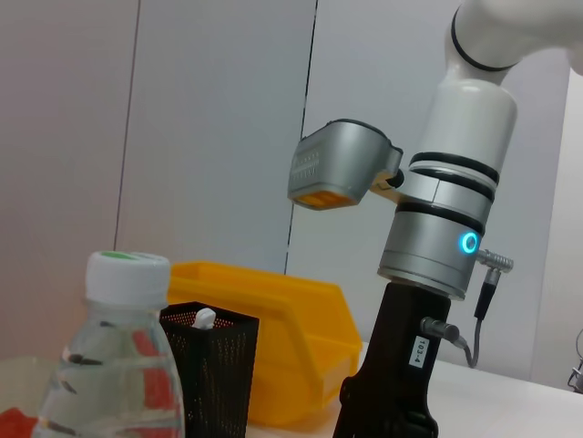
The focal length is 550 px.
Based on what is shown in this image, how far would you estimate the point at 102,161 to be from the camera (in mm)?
583

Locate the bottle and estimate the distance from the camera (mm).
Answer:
(114, 366), 218 mm

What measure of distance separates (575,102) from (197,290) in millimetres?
2275

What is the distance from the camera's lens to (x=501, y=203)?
83.0cm

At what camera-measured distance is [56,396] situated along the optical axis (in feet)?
0.706

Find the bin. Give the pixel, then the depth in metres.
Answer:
[283, 338], 0.497 metres

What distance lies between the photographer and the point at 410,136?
0.886m

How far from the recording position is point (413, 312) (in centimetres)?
38.5

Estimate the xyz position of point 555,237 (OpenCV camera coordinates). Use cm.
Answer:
(112.0, 6.6, 232.7)

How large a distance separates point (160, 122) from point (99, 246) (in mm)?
163

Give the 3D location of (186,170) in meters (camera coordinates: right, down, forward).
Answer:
(-0.126, -0.065, 0.703)

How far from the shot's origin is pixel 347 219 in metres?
0.925

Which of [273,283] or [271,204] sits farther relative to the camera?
[271,204]

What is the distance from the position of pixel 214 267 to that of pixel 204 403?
27.7 centimetres

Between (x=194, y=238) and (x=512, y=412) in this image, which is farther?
(x=194, y=238)

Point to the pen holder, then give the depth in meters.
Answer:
[208,374], 0.405 meters

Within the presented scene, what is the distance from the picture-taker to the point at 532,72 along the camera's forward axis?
818mm

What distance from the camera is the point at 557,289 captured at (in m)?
2.320

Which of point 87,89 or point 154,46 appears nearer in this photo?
point 87,89

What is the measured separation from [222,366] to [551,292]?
2.242 metres
